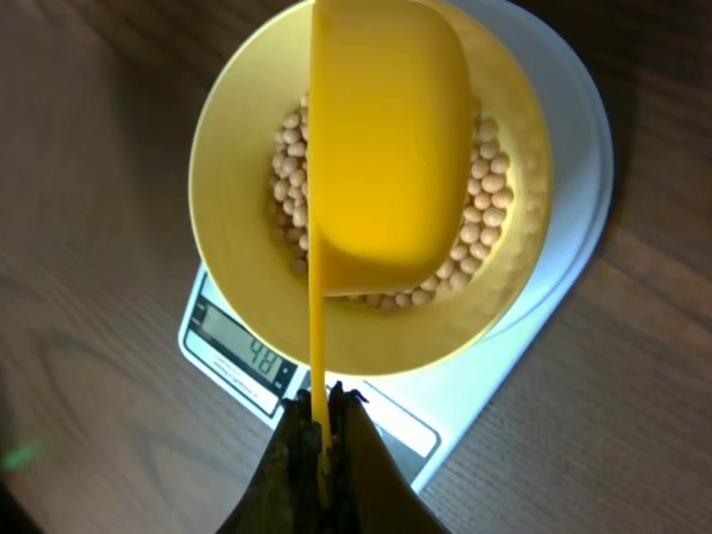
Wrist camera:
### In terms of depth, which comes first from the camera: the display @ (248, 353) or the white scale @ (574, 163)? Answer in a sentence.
Comparing how far the display @ (248, 353) and the white scale @ (574, 163) are from the camera, the nearer is the white scale.

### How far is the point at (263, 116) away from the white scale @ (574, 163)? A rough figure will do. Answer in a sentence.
In the real scene, the point at (263, 116) and the white scale @ (574, 163) are separated by 11 cm, point to point.

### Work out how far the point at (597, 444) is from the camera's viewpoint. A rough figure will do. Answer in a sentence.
The point at (597, 444) has a depth from the camera of 21 cm.

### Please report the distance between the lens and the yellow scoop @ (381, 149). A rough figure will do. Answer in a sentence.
Looking through the camera, the yellow scoop @ (381, 149) is about 9 cm away.

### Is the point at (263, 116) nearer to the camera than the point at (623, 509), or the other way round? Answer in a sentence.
Depth-wise, of the point at (623, 509) and the point at (263, 116), the nearer is the point at (263, 116).

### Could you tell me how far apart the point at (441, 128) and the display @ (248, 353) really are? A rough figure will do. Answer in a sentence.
A straight line from the point at (441, 128) to the display @ (248, 353) would be 19 cm long.

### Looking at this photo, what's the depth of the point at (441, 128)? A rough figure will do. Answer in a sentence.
The camera sees the point at (441, 128) at a depth of 9 cm.

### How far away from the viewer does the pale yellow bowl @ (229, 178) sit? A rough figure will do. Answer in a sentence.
The estimated depth of the pale yellow bowl @ (229, 178) from the camera is 18 cm.

